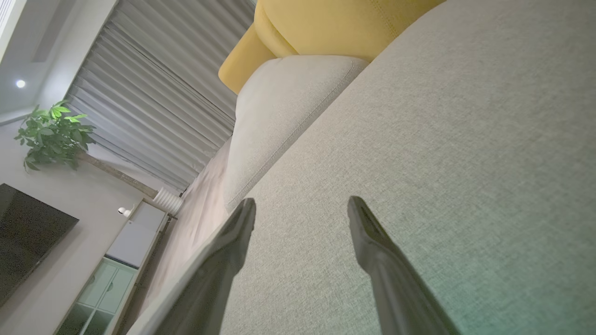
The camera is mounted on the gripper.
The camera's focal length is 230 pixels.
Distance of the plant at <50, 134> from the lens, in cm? Maybe 241 cm.
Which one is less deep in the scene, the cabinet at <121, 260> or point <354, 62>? Point <354, 62>, it seems.
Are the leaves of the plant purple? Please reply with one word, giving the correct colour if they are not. Green
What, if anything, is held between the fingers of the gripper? Nothing; the gripper is empty.
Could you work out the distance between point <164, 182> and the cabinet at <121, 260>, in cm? Roughly 198 cm.
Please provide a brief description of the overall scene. The tilted view shows a living room, with a grey upholstered surface and yellow cushions filling much of the frame behind two dark gripper fingers. In the background are long grey curtains, a leafy plant, a dark screen on the wall and a low cabinet.
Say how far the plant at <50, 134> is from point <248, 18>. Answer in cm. Close to 274 cm.
